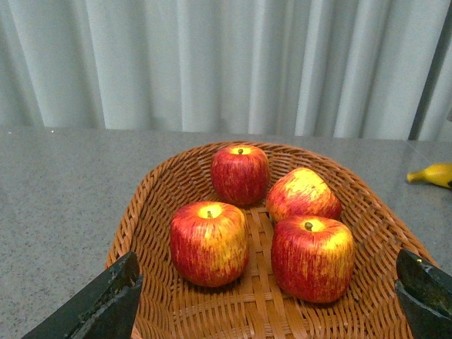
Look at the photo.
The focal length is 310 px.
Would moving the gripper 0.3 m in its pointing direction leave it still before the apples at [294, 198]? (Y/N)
N.
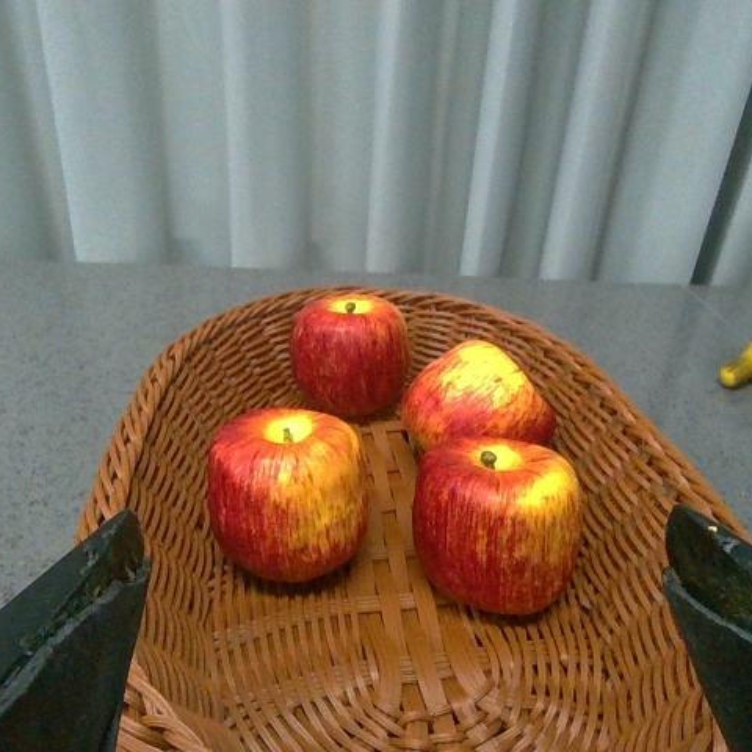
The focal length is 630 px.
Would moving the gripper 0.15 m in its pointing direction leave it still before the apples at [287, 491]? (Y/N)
N.
